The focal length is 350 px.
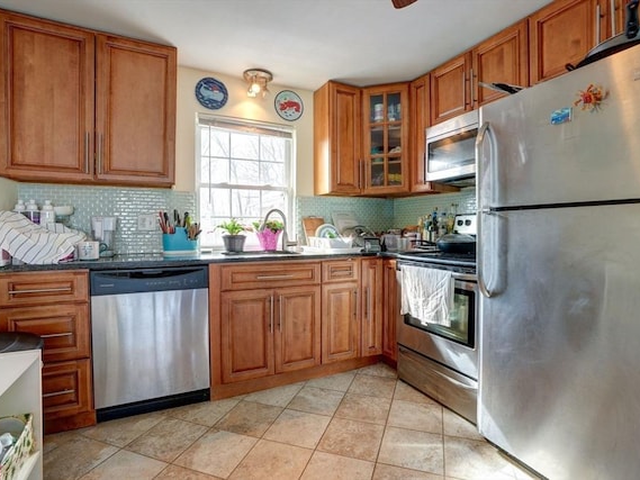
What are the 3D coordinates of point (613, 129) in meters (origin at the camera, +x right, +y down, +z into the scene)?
(0.99, -0.37, 1.18)

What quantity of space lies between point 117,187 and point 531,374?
8.86ft

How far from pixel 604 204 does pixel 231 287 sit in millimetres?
1888

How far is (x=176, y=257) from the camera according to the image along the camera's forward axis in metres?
2.19

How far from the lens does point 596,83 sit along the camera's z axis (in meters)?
1.22

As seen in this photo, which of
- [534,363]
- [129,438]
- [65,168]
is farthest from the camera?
[65,168]

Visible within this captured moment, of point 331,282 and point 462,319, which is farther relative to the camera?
point 331,282

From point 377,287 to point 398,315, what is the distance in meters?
0.29

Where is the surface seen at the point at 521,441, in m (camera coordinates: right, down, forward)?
(0.87, 0.87, 1.51)

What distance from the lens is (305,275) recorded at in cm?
244

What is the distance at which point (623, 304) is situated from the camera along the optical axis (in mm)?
1162

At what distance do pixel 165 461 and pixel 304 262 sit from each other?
4.30 ft

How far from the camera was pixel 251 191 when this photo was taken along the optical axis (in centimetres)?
305

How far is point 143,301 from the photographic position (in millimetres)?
2004

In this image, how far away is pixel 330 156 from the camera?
2.98 m

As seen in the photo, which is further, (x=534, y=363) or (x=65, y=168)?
(x=65, y=168)

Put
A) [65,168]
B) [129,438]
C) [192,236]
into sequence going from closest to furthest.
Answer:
[129,438], [65,168], [192,236]

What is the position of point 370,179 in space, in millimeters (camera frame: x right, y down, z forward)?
(441, -528, 3076)

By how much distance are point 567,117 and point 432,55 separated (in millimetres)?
1499

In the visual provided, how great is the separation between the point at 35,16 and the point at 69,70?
0.32 meters

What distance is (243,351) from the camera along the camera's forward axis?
226 cm

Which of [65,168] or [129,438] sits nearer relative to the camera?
[129,438]

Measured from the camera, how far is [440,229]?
9.46 ft
